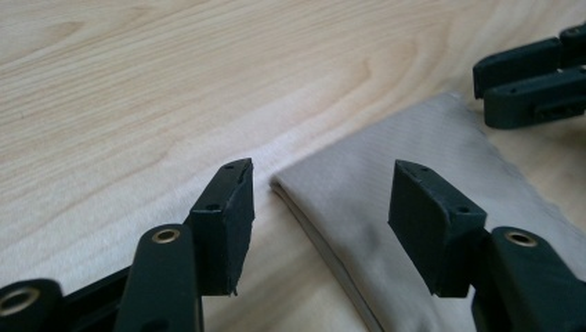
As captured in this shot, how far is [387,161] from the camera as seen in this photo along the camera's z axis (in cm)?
14.4

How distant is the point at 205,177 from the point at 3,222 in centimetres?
7.1

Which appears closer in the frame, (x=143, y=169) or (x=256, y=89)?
(x=143, y=169)

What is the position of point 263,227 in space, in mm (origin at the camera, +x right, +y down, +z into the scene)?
(-12, 25, 125)

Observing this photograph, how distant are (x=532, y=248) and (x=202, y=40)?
17.3 cm

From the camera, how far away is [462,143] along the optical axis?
16.9 cm

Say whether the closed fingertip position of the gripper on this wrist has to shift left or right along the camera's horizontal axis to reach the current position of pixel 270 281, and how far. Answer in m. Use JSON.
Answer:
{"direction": "left", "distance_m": 0.018}

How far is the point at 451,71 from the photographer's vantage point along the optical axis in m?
0.205

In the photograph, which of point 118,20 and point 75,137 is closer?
point 75,137

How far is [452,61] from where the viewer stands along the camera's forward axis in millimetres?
211

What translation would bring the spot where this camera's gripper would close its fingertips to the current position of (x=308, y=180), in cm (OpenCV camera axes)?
(-0.3, -0.1, 2.0)

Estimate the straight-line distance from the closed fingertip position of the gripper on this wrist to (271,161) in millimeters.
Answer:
35

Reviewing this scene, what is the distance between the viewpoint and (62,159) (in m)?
0.121

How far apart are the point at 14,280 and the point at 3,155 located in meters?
0.051

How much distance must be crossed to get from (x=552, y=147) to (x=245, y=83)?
0.634ft

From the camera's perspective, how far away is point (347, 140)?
15.1cm

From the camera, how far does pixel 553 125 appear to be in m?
0.199

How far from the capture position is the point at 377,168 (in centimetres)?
13.9

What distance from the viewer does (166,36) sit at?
0.547 ft

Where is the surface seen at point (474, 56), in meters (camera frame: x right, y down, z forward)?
(0.134, -0.081, 0.220)

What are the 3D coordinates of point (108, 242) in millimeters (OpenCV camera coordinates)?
(-68, 28, 110)

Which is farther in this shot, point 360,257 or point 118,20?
point 118,20

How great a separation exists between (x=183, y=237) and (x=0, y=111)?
122 millimetres

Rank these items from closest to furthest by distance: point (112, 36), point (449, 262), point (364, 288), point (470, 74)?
point (449, 262), point (364, 288), point (112, 36), point (470, 74)

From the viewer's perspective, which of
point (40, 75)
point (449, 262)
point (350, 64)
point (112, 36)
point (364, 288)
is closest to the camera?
point (449, 262)

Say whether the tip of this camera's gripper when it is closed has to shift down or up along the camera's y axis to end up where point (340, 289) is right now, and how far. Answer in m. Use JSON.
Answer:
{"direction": "down", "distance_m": 0.041}

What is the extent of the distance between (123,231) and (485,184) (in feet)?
0.567
